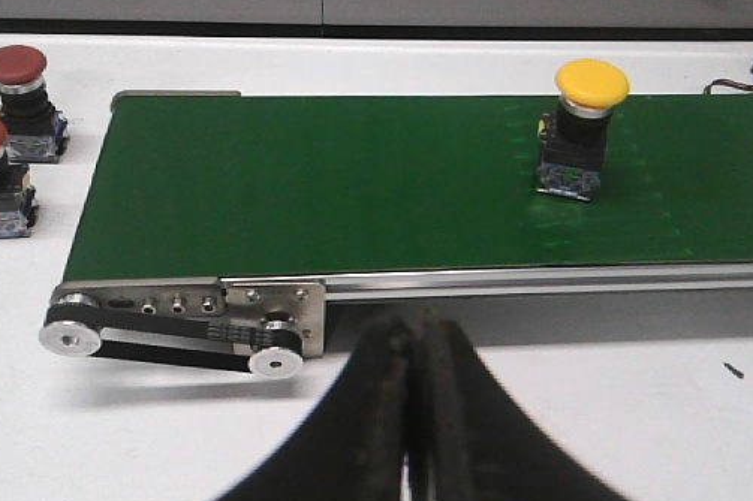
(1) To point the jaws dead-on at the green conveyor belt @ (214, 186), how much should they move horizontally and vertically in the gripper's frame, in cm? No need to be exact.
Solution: left: 11 cm, then down: 6 cm
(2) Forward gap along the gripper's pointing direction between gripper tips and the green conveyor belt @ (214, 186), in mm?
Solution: 298 mm
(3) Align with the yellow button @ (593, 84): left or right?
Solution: right
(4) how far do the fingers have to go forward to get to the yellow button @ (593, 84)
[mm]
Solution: 297 mm
